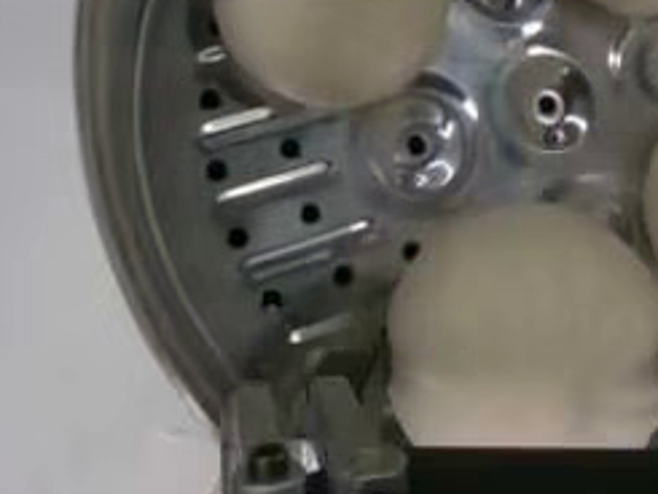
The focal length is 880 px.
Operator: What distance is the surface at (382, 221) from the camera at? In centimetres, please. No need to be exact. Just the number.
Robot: 31
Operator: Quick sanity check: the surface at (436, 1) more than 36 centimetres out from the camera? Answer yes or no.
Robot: No
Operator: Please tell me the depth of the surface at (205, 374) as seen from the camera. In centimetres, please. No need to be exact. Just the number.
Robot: 26
